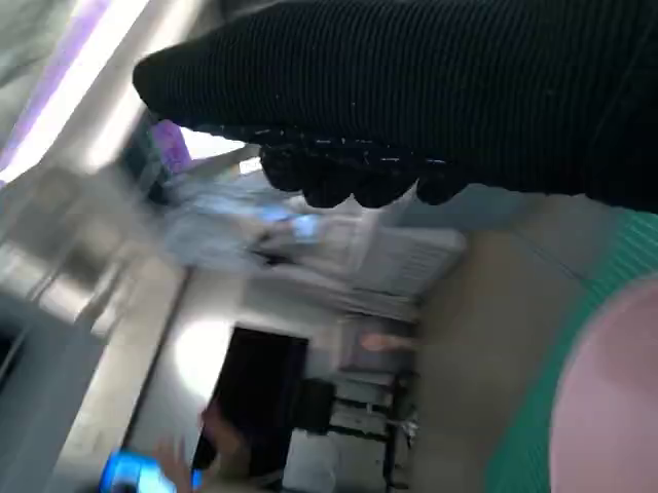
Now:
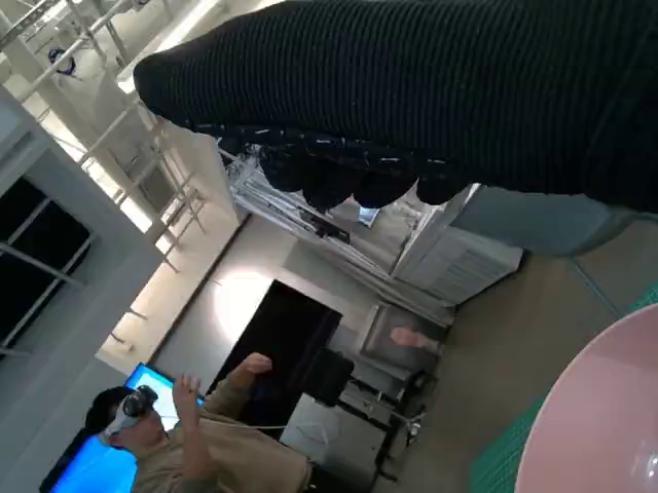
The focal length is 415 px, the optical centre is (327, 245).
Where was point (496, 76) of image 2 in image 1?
on the gripper
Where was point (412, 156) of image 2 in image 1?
on the gripper
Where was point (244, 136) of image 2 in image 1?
on the gripper
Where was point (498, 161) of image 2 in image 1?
on the gripper
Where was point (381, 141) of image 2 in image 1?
on the gripper
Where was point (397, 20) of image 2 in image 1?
on the gripper
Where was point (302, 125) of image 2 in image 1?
on the gripper
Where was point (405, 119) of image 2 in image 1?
on the gripper
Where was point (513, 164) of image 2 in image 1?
on the gripper
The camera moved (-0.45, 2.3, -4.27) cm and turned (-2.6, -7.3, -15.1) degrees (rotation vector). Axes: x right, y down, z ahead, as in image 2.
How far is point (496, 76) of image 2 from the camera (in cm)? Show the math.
Same point in image 1: it moves with the camera, so can't triangulate
Depth ≈ 7.3 cm
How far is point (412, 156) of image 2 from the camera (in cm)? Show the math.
Same point in image 1: it moves with the camera, so can't triangulate
Depth ≈ 8.7 cm
